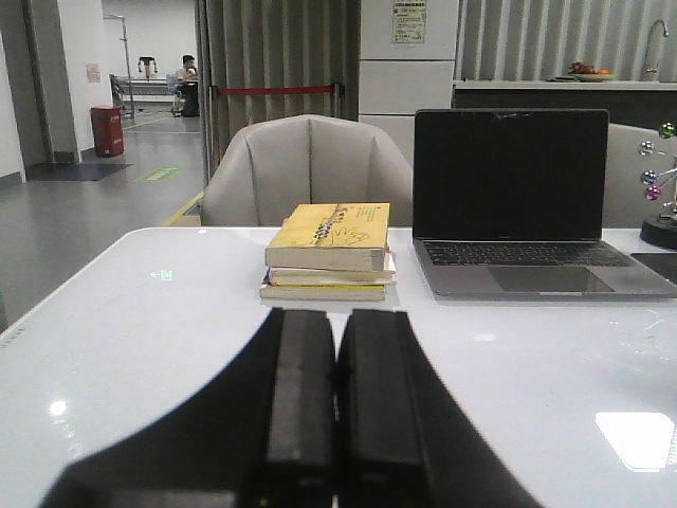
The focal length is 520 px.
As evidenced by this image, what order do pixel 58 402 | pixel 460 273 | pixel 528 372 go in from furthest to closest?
1. pixel 460 273
2. pixel 528 372
3. pixel 58 402

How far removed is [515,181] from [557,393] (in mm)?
430

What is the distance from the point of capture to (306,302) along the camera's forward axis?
62.5 cm

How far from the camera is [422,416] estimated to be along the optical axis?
0.268 feet

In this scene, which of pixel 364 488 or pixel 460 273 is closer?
pixel 364 488

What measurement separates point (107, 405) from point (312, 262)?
27.1 centimetres

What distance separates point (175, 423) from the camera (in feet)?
0.243

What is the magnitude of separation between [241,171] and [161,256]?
38.4 cm

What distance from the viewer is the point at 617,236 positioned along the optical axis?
0.880 metres

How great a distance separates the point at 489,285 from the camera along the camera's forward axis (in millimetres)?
655

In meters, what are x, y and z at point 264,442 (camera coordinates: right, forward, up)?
(-0.011, 0.075, -0.031)

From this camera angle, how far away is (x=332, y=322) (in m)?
0.578

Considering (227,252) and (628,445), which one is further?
(227,252)

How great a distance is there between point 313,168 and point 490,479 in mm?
1129

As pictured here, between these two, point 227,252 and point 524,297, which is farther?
point 227,252

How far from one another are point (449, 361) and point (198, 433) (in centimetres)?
46.0

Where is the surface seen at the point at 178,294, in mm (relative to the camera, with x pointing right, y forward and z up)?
(-199, 644, -80)

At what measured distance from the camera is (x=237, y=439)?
0.073 m

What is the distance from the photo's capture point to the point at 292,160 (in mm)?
1168

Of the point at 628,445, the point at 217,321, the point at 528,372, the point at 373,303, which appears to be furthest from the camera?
the point at 373,303

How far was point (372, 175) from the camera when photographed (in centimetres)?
116.2

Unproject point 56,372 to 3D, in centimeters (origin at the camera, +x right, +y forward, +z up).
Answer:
(-26.0, 48.1, -13.0)

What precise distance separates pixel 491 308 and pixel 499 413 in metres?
0.196
